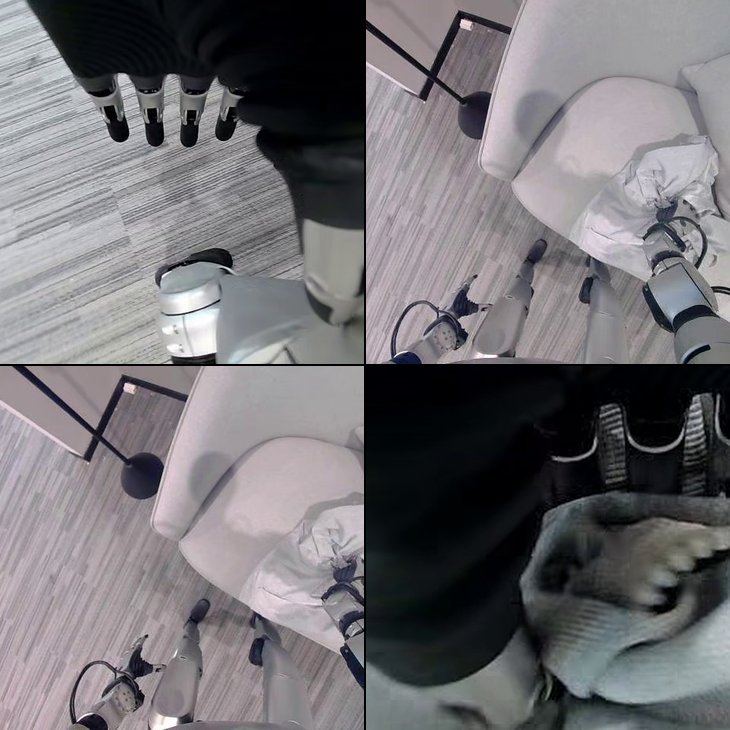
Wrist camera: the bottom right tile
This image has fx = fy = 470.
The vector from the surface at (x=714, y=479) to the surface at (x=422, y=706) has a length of 80 mm.
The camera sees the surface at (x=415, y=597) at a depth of 69 mm.
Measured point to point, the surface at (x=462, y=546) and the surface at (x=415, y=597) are 10 mm apart.
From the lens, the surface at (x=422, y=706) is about 96 mm away.
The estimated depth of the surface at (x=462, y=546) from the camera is 69 mm.
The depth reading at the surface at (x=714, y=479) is 107 mm.
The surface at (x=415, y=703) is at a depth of 96 mm.
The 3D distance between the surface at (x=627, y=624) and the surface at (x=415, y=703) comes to 46 mm.
